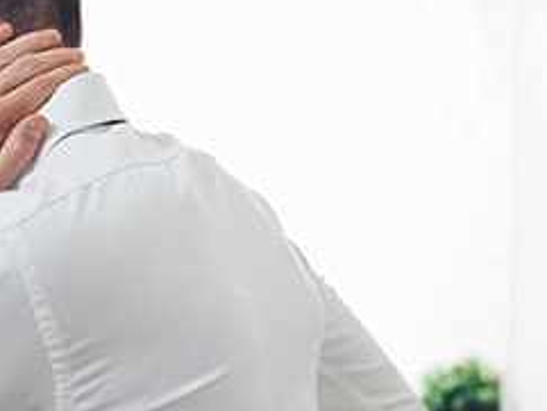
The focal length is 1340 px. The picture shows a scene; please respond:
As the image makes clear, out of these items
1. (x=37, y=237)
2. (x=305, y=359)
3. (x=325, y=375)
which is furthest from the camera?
(x=325, y=375)

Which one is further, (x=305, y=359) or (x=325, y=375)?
(x=325, y=375)

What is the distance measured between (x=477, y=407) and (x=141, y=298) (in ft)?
3.93

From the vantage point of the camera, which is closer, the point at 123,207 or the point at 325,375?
the point at 123,207

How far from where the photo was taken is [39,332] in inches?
31.2

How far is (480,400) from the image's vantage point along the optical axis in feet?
6.33

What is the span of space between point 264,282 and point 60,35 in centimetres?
30

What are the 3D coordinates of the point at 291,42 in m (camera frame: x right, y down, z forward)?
(0.03, -0.26, 2.13)

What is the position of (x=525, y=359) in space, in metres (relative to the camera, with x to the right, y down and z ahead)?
(0.37, 0.23, 1.97)

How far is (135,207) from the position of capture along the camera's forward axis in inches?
33.1

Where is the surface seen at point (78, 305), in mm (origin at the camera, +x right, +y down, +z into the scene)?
(-117, 60, 798)

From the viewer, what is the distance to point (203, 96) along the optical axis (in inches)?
84.4

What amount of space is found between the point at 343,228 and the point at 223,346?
1.25 metres

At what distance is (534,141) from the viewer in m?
1.98

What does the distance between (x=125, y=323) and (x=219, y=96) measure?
53.3 inches

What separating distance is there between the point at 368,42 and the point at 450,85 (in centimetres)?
14

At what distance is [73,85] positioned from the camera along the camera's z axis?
992 mm

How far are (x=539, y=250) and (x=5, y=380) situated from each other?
4.28ft

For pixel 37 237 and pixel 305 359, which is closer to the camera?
pixel 37 237

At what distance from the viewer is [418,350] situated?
6.75ft

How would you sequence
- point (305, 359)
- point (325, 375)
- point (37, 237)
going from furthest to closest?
1. point (325, 375)
2. point (305, 359)
3. point (37, 237)

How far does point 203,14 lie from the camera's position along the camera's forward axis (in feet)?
7.10

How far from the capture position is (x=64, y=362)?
0.80 metres
